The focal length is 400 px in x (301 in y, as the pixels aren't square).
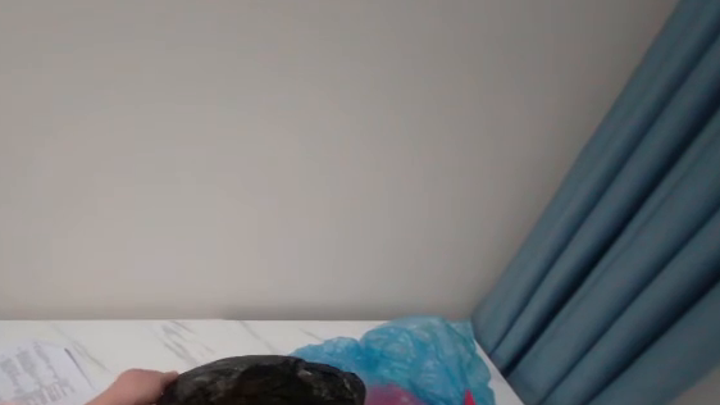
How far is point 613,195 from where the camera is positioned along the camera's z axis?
703mm

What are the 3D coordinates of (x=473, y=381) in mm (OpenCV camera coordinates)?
(220, 434, 716)

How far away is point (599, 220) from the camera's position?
0.72 meters

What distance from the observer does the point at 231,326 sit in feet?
2.88

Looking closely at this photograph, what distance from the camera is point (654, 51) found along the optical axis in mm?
704

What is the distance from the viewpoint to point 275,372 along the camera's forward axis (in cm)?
48.8

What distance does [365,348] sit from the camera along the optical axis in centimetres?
76.4

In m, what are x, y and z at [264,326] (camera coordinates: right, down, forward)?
(-0.225, 0.387, 0.901)

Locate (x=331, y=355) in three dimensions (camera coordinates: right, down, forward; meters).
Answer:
(-0.046, 0.385, 0.721)

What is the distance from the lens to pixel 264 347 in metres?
0.80

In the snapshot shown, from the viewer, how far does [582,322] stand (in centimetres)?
71.7

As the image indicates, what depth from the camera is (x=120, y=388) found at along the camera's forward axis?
0.35m
